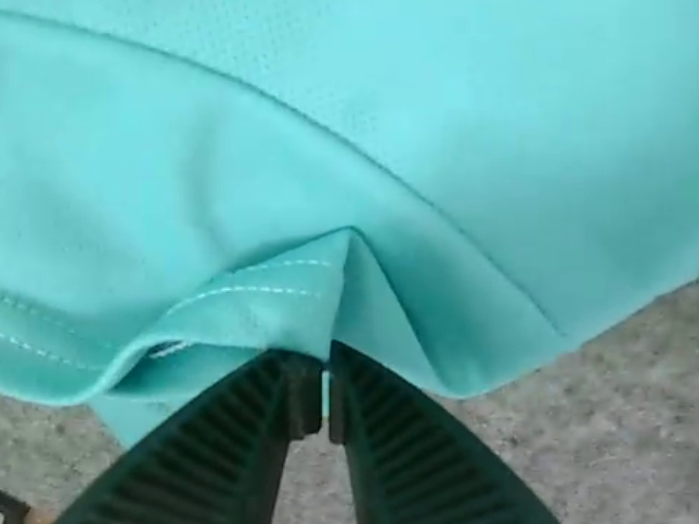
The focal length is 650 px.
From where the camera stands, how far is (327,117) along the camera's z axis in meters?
0.120

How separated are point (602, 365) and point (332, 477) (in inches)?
2.95

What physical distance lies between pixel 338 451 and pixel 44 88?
0.356ft

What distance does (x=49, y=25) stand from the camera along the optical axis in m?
0.117

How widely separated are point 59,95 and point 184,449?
0.232ft

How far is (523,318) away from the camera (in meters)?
0.137

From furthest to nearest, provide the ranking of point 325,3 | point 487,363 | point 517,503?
point 487,363 > point 325,3 > point 517,503

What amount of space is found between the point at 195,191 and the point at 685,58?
0.093 m

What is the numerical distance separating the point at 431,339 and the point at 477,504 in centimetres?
5.4

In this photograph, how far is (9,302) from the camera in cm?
14.4

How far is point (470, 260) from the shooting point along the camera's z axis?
0.131 m

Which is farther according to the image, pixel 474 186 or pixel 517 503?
pixel 474 186

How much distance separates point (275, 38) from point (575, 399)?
105 mm

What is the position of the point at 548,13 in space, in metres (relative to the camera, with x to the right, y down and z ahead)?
(0.035, -0.043, 0.114)

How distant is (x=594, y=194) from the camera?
12.7 cm

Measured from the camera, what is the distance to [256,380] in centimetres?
11.3

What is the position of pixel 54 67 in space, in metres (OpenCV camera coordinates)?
(-0.054, -0.036, 0.120)

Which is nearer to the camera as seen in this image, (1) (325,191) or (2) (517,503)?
(2) (517,503)

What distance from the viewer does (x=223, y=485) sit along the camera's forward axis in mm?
91

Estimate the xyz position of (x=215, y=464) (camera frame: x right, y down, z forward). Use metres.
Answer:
(-0.019, 0.029, 0.094)

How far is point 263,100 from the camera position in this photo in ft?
0.393

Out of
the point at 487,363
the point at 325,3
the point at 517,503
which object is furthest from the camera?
the point at 487,363
